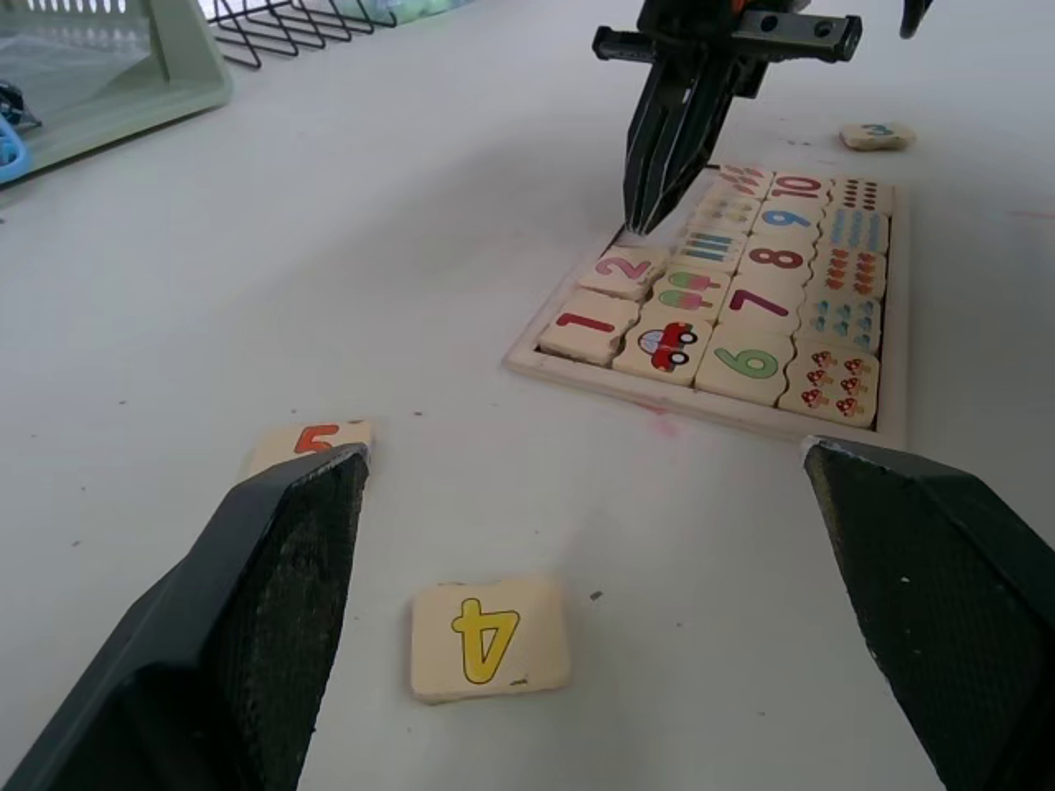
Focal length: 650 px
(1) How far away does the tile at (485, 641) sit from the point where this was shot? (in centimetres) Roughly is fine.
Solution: 15 centimetres
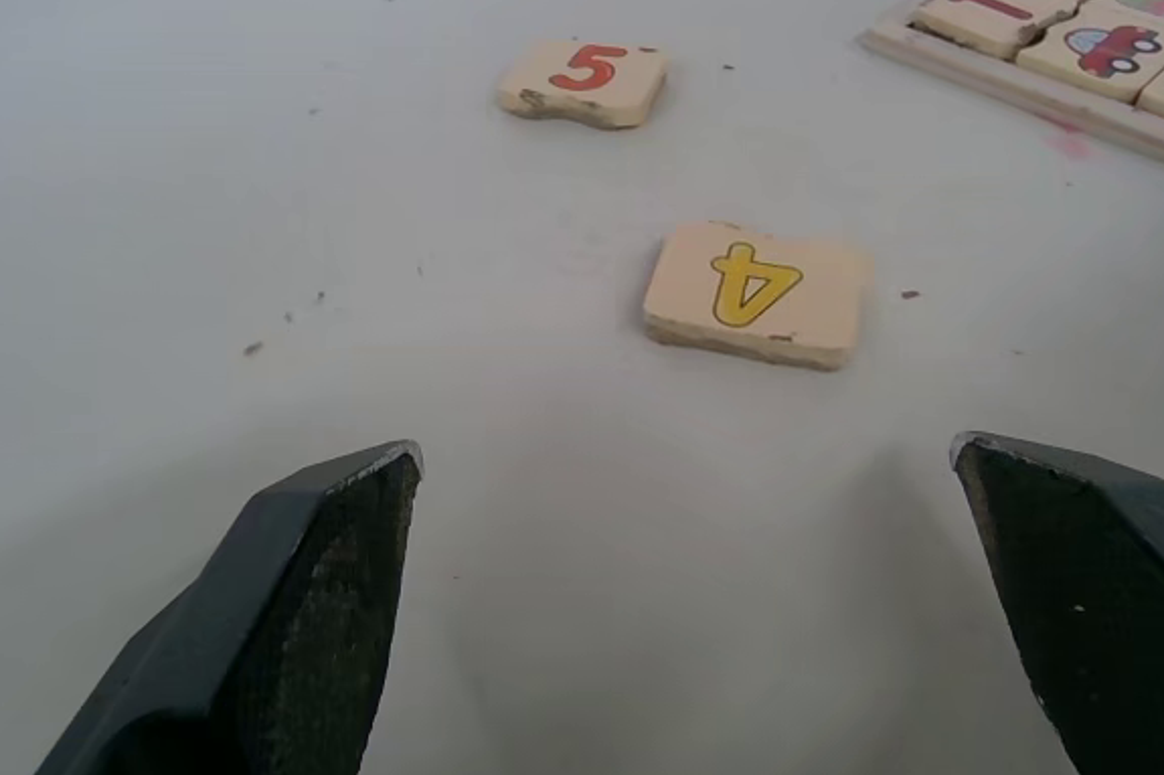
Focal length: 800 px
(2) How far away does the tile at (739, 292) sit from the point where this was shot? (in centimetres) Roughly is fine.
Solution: 13 centimetres
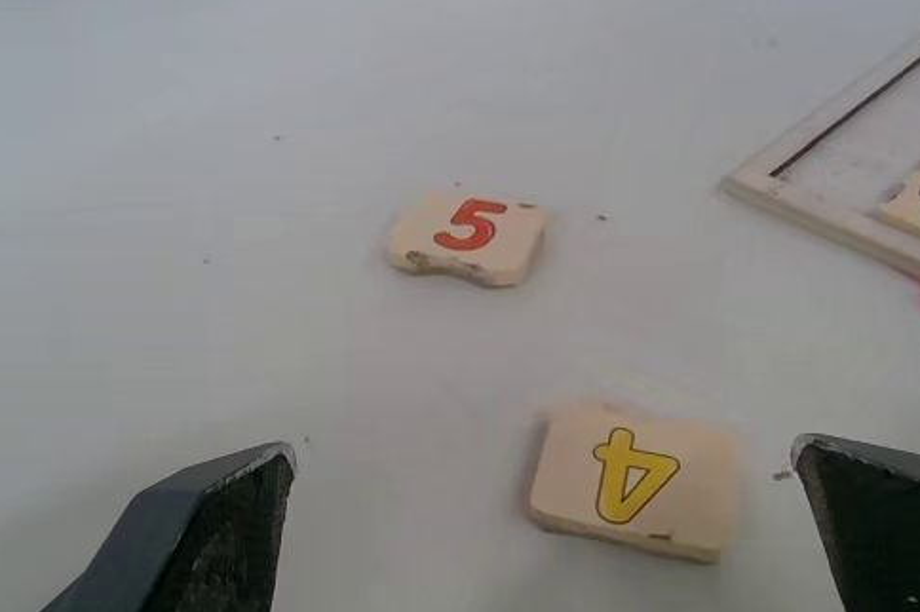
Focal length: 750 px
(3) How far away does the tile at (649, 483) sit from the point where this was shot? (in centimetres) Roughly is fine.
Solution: 13 centimetres
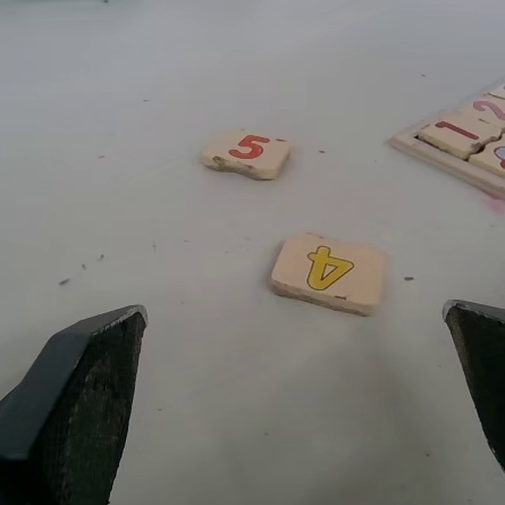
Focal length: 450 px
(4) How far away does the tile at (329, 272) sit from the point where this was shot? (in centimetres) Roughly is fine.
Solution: 14 centimetres
